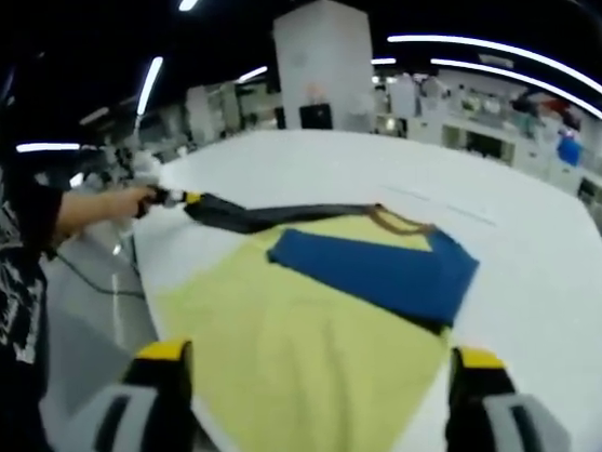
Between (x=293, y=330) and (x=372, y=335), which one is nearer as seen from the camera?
(x=372, y=335)

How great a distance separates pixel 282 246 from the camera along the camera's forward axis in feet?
1.271

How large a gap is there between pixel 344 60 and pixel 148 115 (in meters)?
4.637

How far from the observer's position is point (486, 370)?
0.183 feet

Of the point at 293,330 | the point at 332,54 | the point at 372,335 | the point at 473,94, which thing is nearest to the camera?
the point at 372,335

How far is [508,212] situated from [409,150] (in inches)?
21.16

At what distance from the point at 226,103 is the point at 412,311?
626.7 cm

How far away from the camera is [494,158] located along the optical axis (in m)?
2.192

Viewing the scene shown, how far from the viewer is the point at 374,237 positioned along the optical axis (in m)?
0.375

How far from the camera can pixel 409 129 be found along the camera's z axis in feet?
6.894

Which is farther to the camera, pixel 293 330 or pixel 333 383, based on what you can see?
pixel 293 330

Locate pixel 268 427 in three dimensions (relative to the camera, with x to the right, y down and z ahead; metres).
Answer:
(-0.035, 0.189, 0.150)

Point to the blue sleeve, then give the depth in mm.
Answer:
(376, 269), 307 mm

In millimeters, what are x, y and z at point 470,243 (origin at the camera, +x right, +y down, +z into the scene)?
(303, 27, 325)

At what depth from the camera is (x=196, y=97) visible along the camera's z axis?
181.69 inches

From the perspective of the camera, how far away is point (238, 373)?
0.672 ft

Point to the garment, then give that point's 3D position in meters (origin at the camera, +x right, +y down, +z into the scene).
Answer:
(319, 329), at (0.020, 0.120, 0.244)

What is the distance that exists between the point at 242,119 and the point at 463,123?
17.240 feet

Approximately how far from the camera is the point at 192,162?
1.236 meters
